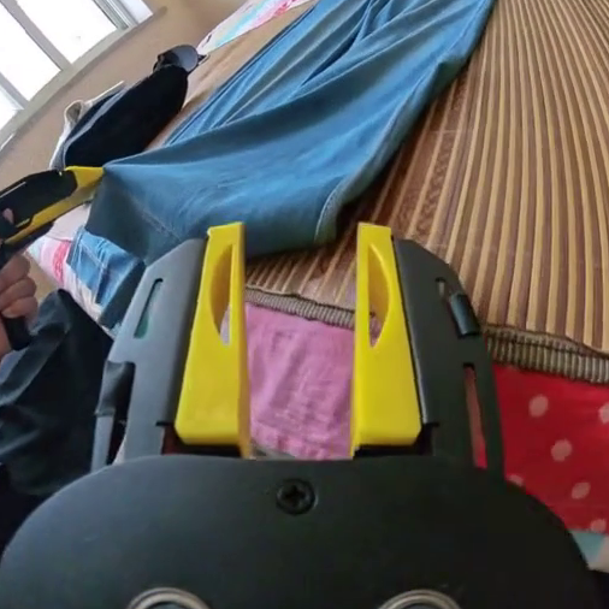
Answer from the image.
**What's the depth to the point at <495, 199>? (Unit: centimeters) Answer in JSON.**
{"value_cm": 15.7}

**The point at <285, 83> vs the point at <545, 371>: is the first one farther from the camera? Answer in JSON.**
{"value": true}

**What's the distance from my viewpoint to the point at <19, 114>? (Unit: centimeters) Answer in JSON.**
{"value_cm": 116.8}

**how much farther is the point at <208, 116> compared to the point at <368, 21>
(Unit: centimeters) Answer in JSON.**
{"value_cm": 9.6}

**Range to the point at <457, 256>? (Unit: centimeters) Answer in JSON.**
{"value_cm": 15.4}

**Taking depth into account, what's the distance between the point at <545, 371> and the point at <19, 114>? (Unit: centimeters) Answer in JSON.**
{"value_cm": 212.3}

